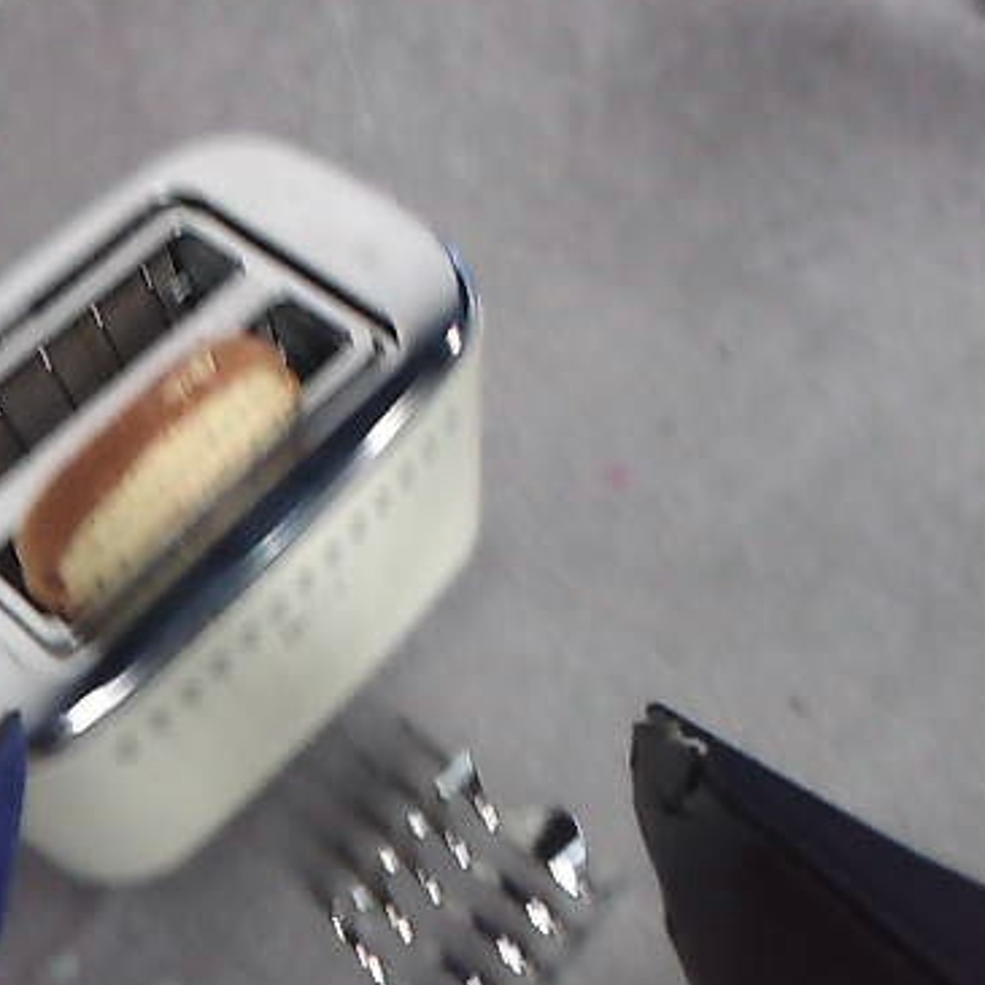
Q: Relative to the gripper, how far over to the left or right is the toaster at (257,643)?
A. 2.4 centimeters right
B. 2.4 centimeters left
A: B. 2.4 centimeters left
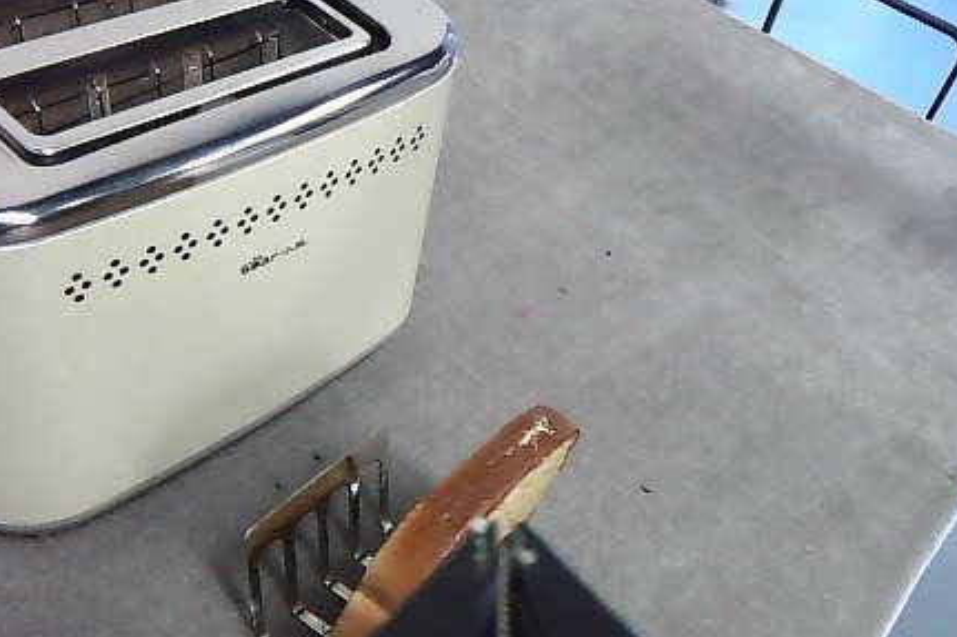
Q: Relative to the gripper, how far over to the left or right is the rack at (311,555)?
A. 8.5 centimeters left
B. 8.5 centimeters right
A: A. 8.5 centimeters left
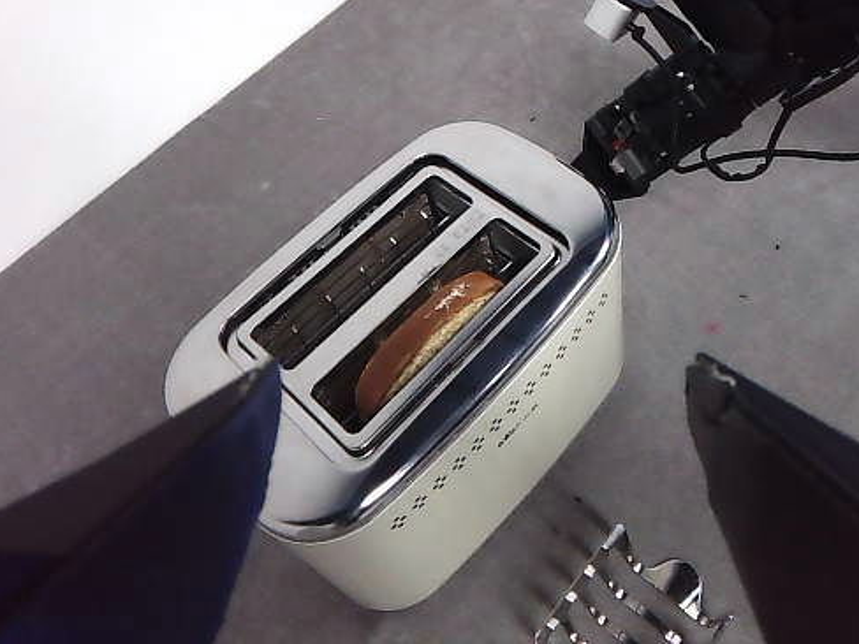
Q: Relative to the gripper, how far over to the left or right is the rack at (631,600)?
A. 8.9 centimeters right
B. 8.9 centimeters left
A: A. 8.9 centimeters right
